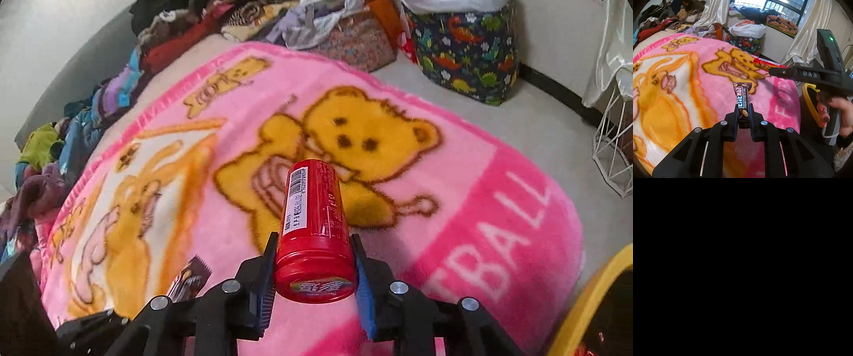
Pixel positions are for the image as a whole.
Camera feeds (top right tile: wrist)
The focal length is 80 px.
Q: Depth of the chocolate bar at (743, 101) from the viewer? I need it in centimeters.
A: roughly 11.5 centimeters
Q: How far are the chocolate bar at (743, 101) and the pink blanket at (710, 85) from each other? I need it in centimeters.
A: roughly 10.5 centimeters
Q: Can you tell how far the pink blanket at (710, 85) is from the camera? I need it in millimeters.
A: roughly 185 millimeters
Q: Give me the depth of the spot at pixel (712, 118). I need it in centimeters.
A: roughly 12.9 centimeters
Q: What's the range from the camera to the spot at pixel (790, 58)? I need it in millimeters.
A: roughly 1103 millimeters
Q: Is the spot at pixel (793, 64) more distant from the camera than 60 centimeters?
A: yes
